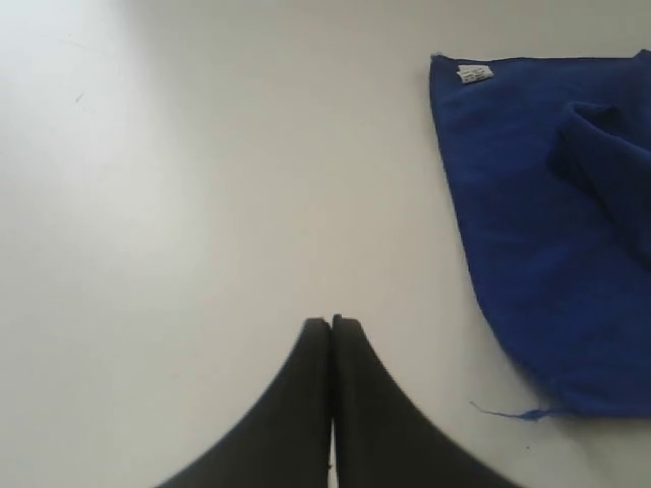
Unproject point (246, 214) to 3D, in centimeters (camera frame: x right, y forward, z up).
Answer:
(-5.2, 33.9, 0.5)

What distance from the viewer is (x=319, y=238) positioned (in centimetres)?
32.6

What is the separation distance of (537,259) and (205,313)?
0.205 m

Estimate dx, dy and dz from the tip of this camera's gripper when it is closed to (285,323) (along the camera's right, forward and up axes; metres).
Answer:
(-0.024, 0.174, -0.028)

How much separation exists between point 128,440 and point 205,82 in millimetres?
275

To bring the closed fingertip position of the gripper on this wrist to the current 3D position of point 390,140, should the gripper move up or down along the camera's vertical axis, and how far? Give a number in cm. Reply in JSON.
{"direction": "up", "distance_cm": 9.2}

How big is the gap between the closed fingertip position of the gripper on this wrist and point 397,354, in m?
0.173

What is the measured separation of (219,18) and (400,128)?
0.210 metres

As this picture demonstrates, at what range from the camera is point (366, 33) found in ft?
1.486

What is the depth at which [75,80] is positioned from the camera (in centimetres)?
41.6

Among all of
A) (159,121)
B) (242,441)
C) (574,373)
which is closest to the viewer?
(242,441)

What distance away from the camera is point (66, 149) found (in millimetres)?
374

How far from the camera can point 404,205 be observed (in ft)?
1.118

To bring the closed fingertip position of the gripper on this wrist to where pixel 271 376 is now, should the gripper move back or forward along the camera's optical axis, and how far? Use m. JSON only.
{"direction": "forward", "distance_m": 0.157}

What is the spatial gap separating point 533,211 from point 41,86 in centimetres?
39.1

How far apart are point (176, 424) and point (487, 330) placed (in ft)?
0.587

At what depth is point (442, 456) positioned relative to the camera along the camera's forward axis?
0.065m

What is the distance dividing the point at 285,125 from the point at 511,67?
19.3 centimetres

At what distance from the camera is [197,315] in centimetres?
29.8

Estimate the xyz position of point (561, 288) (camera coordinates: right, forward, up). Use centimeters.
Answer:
(14.2, 30.2, -4.0)

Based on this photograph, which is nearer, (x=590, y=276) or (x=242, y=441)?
(x=242, y=441)

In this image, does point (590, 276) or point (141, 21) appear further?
point (141, 21)

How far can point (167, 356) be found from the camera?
0.932ft

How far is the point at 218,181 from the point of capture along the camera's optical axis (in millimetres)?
356

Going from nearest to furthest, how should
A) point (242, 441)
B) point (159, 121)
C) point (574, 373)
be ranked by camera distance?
point (242, 441) < point (574, 373) < point (159, 121)

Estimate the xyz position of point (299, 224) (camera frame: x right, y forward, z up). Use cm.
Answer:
(-1.6, 33.3, -0.2)

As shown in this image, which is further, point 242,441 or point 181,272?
point 181,272
